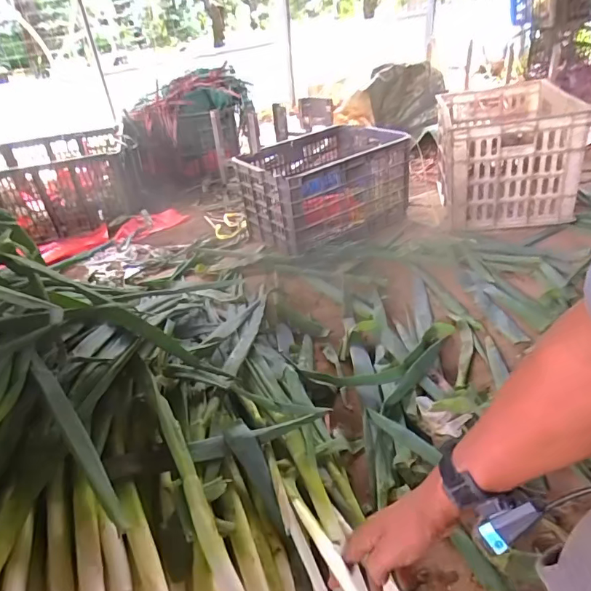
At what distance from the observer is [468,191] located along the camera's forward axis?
128.9cm

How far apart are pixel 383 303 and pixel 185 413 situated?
55.9 centimetres

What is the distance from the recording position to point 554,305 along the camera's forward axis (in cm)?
99.2

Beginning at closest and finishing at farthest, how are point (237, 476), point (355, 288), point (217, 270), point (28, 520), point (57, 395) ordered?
point (28, 520)
point (57, 395)
point (237, 476)
point (355, 288)
point (217, 270)

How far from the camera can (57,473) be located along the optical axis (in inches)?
21.45

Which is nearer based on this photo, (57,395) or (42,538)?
(42,538)

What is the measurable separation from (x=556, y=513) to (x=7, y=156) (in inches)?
68.35

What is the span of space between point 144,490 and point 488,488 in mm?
416

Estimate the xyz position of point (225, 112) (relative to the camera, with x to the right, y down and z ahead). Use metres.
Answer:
(-0.271, -0.704, 1.736)

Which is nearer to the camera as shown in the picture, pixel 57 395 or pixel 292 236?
pixel 57 395

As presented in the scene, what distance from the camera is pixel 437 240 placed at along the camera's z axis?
1.312 m

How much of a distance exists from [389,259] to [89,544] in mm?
968

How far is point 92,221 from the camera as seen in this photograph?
1.570 metres

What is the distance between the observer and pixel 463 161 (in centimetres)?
125.5

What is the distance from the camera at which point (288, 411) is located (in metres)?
0.744

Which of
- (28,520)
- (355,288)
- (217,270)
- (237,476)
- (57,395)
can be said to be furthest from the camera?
(217,270)

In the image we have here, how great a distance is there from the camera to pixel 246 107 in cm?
187.2

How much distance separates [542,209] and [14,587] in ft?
4.525

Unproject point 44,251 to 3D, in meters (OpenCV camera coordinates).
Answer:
(-0.815, -0.143, 1.438)

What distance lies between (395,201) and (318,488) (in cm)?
99.8

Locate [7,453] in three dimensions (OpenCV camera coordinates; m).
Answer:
(-0.366, 0.200, 0.561)

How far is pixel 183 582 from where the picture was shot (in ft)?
1.699

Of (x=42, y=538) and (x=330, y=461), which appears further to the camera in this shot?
(x=330, y=461)
